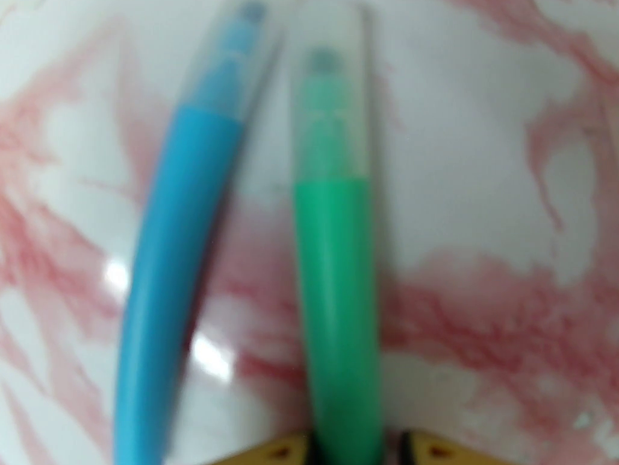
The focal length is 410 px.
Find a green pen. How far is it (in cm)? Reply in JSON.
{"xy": [334, 300], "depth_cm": 7.4}
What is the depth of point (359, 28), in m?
0.077
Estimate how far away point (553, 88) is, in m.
0.083
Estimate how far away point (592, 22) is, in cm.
8.0
